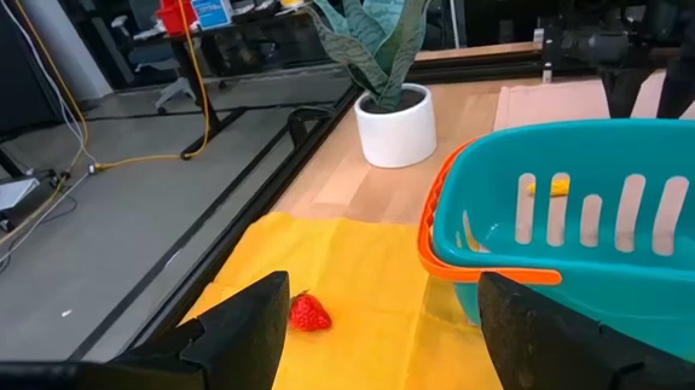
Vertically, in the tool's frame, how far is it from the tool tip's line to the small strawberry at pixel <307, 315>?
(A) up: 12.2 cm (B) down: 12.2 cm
B
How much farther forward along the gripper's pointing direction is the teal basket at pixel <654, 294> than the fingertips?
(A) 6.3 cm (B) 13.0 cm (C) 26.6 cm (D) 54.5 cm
A
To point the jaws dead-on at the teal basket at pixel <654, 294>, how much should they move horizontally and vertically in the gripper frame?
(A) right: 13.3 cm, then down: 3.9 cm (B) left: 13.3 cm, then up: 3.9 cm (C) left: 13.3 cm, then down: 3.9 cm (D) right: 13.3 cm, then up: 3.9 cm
A
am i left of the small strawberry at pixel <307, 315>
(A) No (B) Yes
A
